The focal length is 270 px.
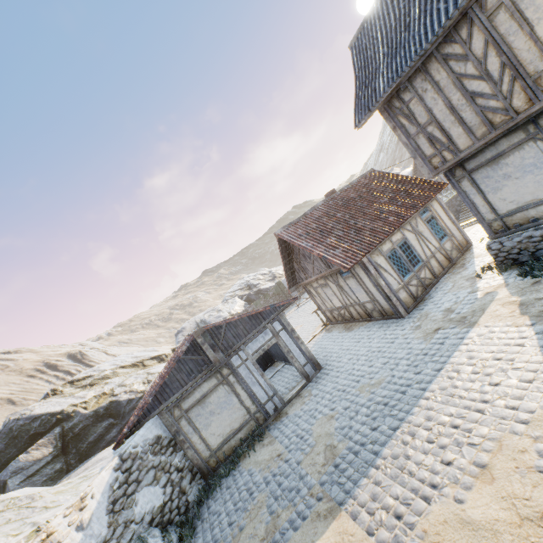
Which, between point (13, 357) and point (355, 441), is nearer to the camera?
point (355, 441)

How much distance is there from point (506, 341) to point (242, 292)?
1386 inches

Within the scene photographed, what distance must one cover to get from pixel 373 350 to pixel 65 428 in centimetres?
1955

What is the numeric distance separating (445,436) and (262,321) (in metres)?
7.07

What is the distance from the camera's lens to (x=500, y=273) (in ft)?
29.8

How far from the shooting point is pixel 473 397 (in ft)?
18.7

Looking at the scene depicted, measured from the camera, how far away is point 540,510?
3586 mm

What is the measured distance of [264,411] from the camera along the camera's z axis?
10438 mm

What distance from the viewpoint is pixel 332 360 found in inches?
463

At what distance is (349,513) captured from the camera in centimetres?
522

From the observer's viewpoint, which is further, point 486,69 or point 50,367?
point 50,367

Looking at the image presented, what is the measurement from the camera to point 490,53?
6543 millimetres

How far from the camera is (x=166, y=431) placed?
930 cm

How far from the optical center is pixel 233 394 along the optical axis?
1027 centimetres

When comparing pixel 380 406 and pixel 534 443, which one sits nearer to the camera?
pixel 534 443

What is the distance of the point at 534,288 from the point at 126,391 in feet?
73.9

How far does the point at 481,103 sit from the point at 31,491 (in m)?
20.0

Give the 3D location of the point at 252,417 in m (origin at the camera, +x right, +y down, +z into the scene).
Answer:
(-0.72, 5.50, 10.26)

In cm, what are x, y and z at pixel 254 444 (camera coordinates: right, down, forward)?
(-61, 604, 950)

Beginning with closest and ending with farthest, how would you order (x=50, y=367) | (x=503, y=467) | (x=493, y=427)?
(x=503, y=467) → (x=493, y=427) → (x=50, y=367)

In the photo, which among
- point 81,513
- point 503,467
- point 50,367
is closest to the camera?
point 503,467

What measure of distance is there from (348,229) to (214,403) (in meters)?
9.01

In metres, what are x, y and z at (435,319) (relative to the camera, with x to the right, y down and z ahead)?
(5.62, 1.64, 9.30)
